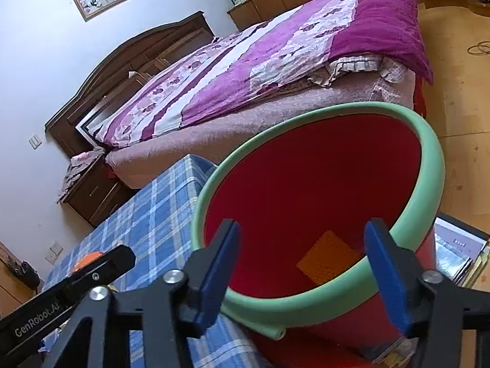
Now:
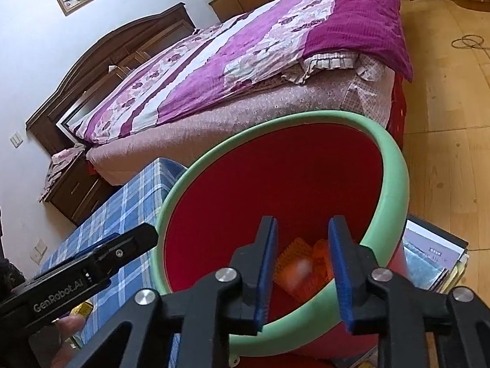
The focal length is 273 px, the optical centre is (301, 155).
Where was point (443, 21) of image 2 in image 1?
[458, 29]
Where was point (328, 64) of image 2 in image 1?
[353, 67]
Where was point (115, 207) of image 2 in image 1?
[143, 200]
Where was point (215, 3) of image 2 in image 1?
[233, 12]
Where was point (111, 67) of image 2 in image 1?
[131, 73]
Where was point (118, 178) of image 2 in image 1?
[138, 182]
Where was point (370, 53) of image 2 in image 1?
[393, 57]
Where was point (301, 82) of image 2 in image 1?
[327, 84]
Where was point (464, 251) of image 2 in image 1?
[487, 243]
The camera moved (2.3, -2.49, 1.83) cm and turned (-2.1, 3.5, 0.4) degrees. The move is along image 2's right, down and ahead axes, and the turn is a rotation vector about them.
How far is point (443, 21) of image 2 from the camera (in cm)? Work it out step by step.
Same point in image 1: (458, 29)
Lens distortion: too large to triangulate
Estimated depth ≈ 167.4 cm
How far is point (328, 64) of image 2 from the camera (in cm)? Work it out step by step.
Same point in image 1: (353, 67)
Lens distortion: small
Without the rotation = (353, 67) rotated by (2.1, -3.5, -0.4) degrees = (336, 56)
Disparity in x = 336 - 328 = 8 px, too small to triangulate
Estimated depth ≈ 56.4 cm
